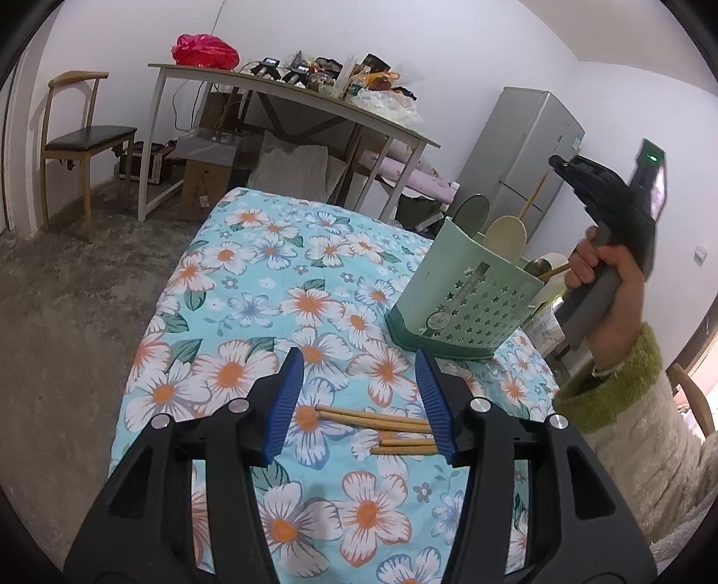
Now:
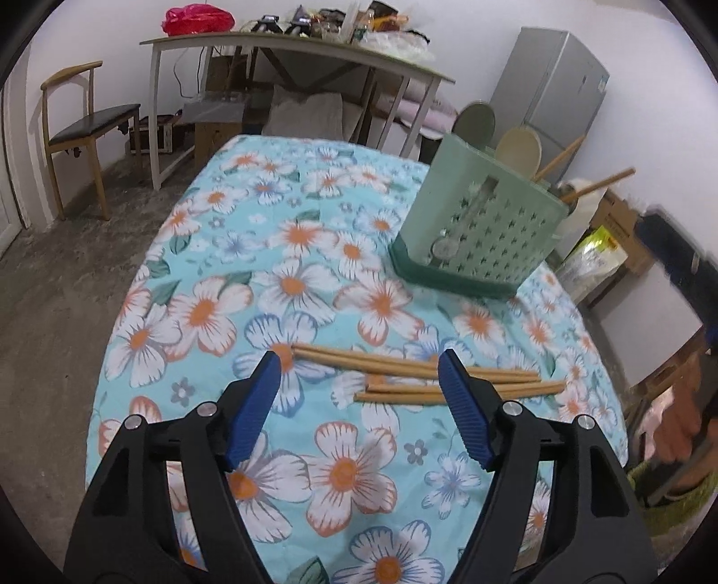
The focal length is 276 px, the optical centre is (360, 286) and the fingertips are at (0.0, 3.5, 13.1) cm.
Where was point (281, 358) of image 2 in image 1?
[307, 419]
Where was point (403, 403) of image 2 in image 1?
[409, 454]
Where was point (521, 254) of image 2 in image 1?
[501, 323]
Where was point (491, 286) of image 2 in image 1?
[473, 350]
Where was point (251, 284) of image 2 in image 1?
[275, 350]
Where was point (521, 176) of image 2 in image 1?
[508, 261]
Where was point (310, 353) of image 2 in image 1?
[331, 414]
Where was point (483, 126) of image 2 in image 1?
[478, 217]
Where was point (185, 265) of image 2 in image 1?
[203, 323]
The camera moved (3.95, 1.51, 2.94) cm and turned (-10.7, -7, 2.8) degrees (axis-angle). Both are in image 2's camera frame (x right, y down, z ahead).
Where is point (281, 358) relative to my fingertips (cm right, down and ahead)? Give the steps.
Same point in image 1: (307, 419)
Lens distortion: large, but it mostly cancels out here
With the camera's turn undone = (307, 419) rotated by (10.7, 7, -2.8) degrees = (349, 360)
Shift in x = 349 - 281 = 68 px
Pixels from centre = 349 - 360 = -11 px
Depth = (focal length × move right - pixels from centre × move ahead) / shift = (276 × 3.95 - (-11) × 2.94) / 68 = (1090.2 - (-32.34)) / 68 = 1122.54 / 68 = 16.5 cm
Right of the camera ≈ -5.0 cm
Down from the camera ≈ 4.6 cm
From the fingertips = (right, down, depth) - fingertips = (-5.0, 4.6, 16.5) - (0.0, 3.5, 13.1) = (-5.0, 1.1, 3.4) cm
Between the fingers? no
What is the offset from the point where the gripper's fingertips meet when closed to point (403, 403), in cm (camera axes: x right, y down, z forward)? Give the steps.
Same point in image 1: (409, 454)
Lens distortion: too large to triangulate
Depth ≈ 17.5 cm
Right of the camera ≈ 3.0 cm
Down from the camera ≈ 8.0 cm
From the fingertips = (right, down, depth) - fingertips = (3.0, 8.0, 17.5) - (0.0, 3.5, 13.1) = (3.0, 4.5, 4.4) cm
Between the fingers? no
